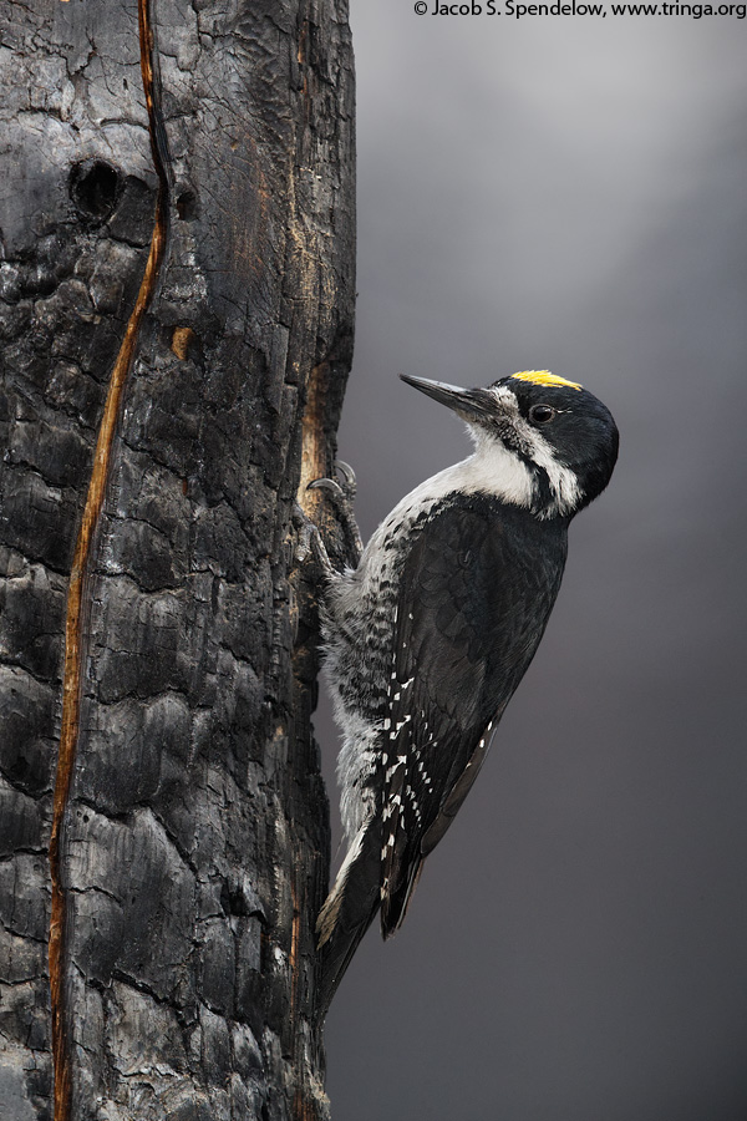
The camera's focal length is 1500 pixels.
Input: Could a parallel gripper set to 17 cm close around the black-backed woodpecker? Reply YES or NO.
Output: YES
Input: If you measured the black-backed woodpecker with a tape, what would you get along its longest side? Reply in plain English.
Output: About 22 cm.
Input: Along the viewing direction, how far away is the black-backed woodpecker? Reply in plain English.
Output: The black-backed woodpecker sits about 47 cm away.
